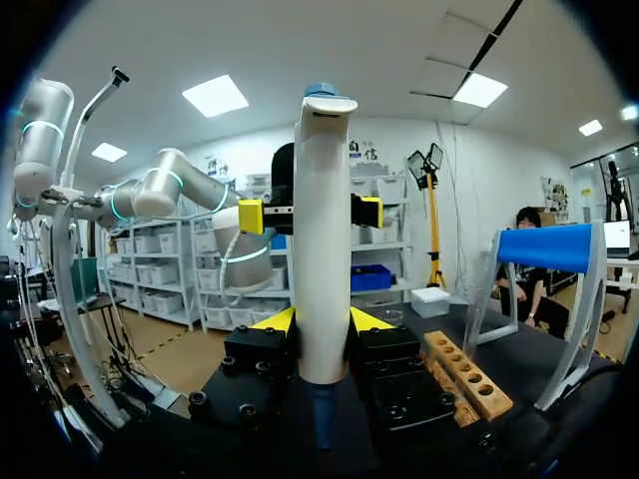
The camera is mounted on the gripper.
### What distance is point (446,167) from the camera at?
approx. 2.40 m

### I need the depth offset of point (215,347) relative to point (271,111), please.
approx. -0.59 m

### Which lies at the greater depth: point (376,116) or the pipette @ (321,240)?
point (376,116)

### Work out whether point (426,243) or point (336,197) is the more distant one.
point (426,243)

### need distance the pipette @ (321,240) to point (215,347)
approx. 2.25 m

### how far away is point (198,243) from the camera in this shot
approx. 1.98 m

